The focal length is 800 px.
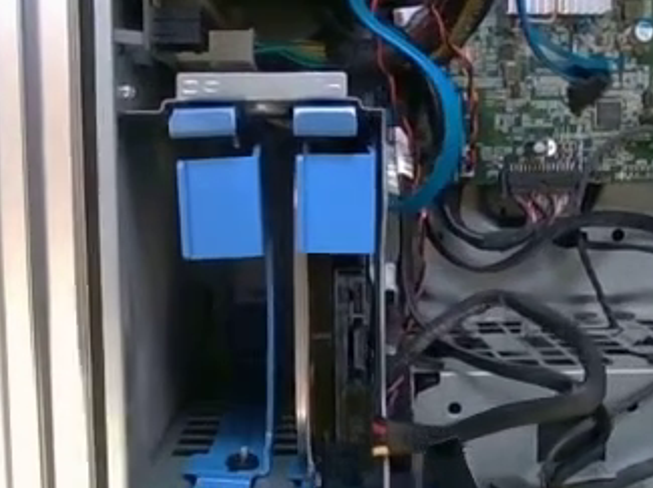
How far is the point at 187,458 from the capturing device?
0.256 metres

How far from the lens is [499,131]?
0.342 metres

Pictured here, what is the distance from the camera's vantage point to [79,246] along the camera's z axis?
36.4cm

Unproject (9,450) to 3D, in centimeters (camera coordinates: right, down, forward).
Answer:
(-14.6, 9.5, 36.7)

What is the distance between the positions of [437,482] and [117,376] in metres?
0.094

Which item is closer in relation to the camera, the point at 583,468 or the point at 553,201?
the point at 583,468

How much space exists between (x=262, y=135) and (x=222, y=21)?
97mm

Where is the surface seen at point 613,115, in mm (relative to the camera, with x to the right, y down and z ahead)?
(124, -56, 341)

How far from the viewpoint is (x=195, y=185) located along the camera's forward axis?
207mm

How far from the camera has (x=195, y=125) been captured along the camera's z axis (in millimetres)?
202

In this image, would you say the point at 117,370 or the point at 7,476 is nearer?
the point at 117,370

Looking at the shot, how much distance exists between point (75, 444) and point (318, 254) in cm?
21.0

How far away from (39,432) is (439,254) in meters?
0.200

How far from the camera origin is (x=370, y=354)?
0.219m

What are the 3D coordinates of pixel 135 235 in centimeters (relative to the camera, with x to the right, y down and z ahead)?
(-5.4, -0.2, 22.4)

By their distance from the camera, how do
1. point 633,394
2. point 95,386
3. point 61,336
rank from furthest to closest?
1. point 61,336
2. point 633,394
3. point 95,386

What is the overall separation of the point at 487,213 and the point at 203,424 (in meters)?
0.152

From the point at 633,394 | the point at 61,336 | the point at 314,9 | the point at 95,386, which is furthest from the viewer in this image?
the point at 61,336

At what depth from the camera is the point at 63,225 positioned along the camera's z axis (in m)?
0.361

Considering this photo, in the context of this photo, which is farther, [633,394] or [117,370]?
[633,394]

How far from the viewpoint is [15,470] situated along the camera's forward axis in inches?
14.48

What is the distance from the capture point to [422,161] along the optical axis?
28.0 cm

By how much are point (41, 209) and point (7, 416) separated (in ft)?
0.317
